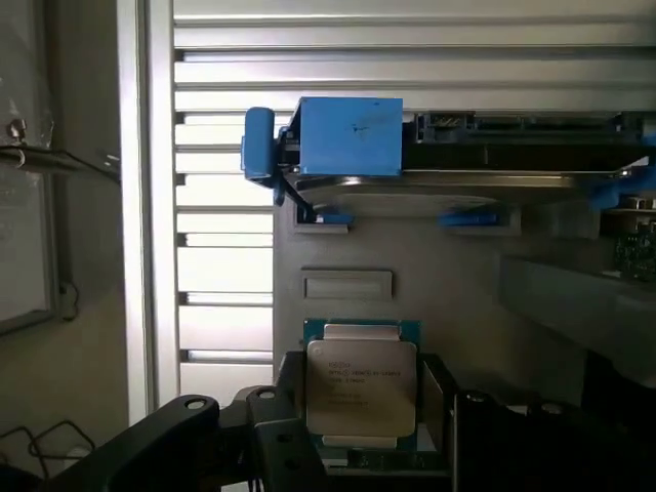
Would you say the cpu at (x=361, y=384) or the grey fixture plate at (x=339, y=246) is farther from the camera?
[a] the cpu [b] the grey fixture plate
b

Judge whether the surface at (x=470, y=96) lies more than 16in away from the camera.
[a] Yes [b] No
b

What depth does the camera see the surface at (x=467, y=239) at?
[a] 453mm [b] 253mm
b

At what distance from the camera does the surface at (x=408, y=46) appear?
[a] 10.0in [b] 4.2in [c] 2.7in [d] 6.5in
a

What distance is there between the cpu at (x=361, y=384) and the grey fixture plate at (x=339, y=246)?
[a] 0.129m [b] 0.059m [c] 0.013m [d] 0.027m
a

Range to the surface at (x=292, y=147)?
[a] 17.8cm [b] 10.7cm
b

